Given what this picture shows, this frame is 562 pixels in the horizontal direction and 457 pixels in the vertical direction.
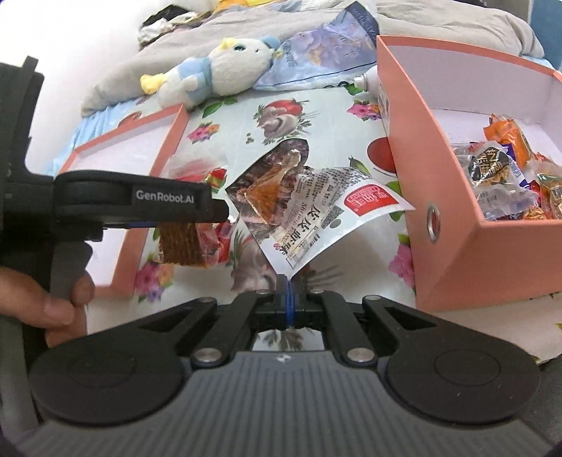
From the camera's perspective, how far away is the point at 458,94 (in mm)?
286

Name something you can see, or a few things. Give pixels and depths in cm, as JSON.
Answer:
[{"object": "pale blue printed bag", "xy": [327, 49], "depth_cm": 37.3}, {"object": "red label", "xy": [370, 199], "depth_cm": 13.8}, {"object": "deep pink cardboard box", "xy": [457, 246], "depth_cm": 9.9}, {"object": "grey blanket", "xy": [148, 63], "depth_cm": 52.2}]

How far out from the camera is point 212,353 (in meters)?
0.057

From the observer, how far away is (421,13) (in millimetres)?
501

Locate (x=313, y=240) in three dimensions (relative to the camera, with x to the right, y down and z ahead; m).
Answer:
(0.015, 0.012, 0.139)

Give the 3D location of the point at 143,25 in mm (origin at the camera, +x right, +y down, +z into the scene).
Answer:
(-1018, -1382, 1271)

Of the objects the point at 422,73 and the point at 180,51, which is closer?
the point at 422,73

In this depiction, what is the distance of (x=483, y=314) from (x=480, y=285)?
0.065 meters

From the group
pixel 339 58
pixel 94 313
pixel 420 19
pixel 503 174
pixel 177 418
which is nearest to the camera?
pixel 177 418

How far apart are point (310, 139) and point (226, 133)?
0.129 m

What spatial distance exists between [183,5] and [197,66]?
6.100 ft

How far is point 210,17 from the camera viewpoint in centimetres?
95.2

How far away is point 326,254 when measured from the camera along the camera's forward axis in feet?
0.711

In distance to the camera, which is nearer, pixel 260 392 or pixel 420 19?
pixel 260 392

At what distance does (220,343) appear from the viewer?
2.41 inches

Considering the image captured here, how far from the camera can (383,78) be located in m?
0.248

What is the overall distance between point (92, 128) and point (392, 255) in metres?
0.752

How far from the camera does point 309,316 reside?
92mm
